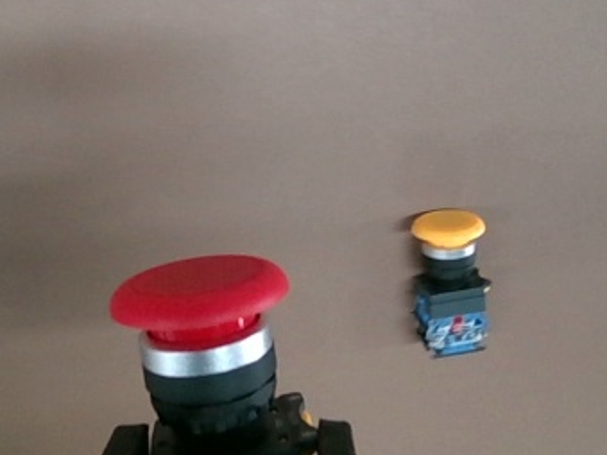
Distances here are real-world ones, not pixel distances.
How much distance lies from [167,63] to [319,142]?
0.09 metres

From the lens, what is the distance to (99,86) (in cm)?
34.9

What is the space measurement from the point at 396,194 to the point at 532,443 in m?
0.19

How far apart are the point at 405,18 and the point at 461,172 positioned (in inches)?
3.58

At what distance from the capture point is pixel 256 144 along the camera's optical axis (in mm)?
370

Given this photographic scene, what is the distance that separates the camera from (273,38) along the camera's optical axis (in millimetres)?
355

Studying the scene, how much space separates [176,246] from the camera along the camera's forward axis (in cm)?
37.9

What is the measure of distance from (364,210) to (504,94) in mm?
100

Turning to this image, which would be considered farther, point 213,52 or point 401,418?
point 401,418

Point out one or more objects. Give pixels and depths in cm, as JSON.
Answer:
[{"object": "yellow-orange capped button", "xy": [450, 285], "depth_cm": 38.6}]

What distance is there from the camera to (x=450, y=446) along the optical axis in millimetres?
443

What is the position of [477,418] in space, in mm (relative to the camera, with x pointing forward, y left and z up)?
(440, -108, -119)

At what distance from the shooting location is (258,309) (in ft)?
0.50

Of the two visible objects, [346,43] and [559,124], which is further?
[559,124]

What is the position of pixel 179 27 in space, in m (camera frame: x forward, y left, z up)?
(0.346, 0.063, 0.101)

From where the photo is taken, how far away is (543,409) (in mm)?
446

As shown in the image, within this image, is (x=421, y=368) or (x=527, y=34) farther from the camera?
(x=421, y=368)

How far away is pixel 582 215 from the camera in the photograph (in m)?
0.41
